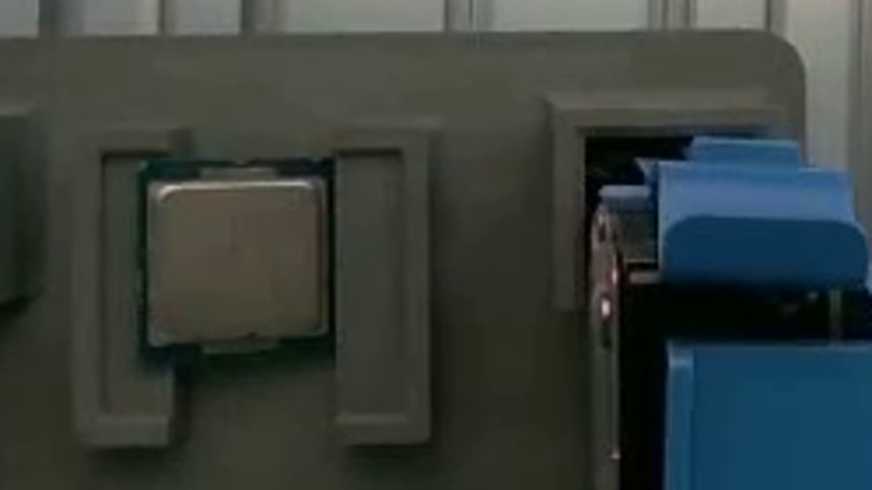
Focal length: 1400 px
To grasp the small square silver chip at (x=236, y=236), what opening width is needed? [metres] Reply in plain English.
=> The small square silver chip at (x=236, y=236) is roughly 0.031 metres across.
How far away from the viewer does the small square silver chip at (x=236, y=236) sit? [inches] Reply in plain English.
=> Seen from the camera, the small square silver chip at (x=236, y=236) lies at a depth of 10.0 inches.
